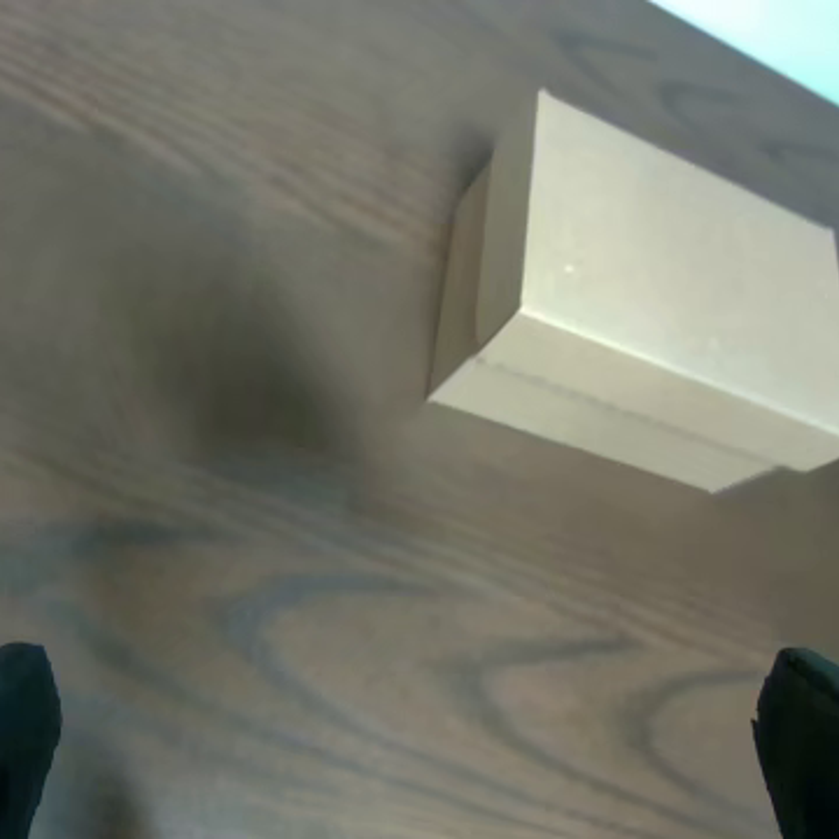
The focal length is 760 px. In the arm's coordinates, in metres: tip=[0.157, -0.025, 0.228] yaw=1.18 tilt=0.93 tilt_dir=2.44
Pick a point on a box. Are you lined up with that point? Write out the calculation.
Box: pixel (642, 318)
Spot straight below the gripper: (165, 730)
Error right in the picture ≈ 0.169 m
Error up in the picture ≈ 0.168 m
Picture right, in the arm's axes = (cos(yaw), sin(yaw)) = (cos(1.18), sin(1.18)) = (0.381, 0.925)
Picture up, in the arm's axes = (-sin(yaw), cos(yaw)) = (-0.925, 0.381)
Move = error right × picture right + error up × picture up = 0.169 × (0.381, 0.925) + 0.168 × (-0.925, 0.381) = (-0.091, 0.220) m
Goal = tip + move = (0.157, -0.025) + (-0.091, 0.220) = (0.066, 0.195) m
Distance to move = √((-0.091)² + 0.220²) = 0.238 m
Lined up (within 0.02 m)? 0.238 ≥ 0.02, so no
